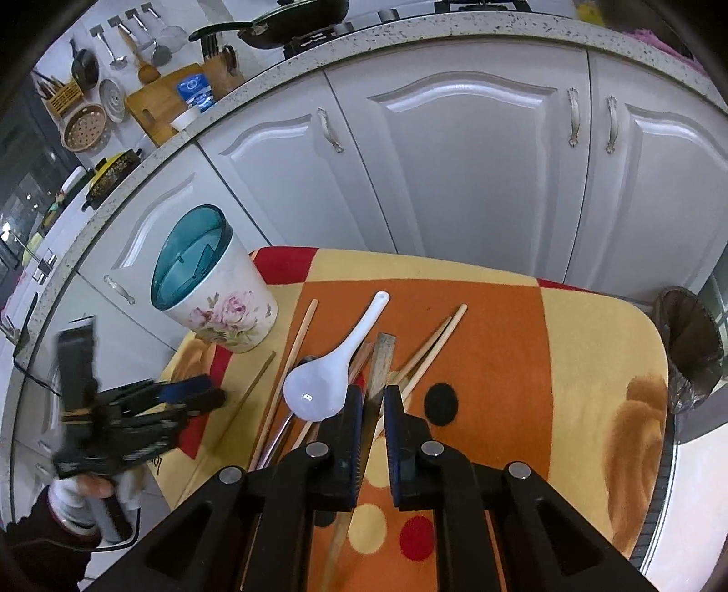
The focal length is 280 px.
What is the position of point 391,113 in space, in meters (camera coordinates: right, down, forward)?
(0.044, -0.370, 0.392)

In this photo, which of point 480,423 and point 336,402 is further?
point 336,402

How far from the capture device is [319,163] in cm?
54.5

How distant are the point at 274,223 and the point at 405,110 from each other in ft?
1.796

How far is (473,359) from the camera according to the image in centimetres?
21.6

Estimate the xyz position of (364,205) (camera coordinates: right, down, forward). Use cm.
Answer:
(-0.5, -27.8, 62.1)

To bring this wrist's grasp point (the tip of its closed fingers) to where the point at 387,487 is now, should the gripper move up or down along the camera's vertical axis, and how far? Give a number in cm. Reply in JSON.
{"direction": "down", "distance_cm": 8.6}

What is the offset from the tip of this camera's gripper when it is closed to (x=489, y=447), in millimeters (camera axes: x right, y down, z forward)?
(88, 53, 45)

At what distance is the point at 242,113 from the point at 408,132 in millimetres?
376

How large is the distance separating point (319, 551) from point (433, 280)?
26.8 cm

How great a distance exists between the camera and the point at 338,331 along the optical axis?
0.915ft

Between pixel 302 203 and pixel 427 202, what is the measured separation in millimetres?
330

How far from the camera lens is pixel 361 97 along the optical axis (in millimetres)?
378

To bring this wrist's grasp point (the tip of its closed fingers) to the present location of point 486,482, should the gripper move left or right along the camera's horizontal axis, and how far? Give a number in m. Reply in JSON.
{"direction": "right", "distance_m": 0.033}

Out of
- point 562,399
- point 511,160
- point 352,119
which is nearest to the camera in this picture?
point 562,399

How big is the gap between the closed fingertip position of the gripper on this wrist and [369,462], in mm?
99

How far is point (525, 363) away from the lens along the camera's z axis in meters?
0.198

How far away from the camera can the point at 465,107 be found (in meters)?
0.334

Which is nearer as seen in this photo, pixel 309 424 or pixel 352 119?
pixel 309 424

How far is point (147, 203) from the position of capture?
19.18 inches

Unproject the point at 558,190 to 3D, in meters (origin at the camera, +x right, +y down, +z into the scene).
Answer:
(0.356, -0.246, 0.386)

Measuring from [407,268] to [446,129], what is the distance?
0.307 meters

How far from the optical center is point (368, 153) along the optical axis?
1.606 ft

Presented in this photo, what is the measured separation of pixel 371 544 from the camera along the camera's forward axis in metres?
0.160

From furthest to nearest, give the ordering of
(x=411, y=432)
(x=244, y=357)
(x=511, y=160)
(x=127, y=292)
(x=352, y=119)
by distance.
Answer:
1. (x=127, y=292)
2. (x=352, y=119)
3. (x=511, y=160)
4. (x=244, y=357)
5. (x=411, y=432)

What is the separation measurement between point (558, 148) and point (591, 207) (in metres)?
0.141

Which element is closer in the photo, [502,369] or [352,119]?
[502,369]
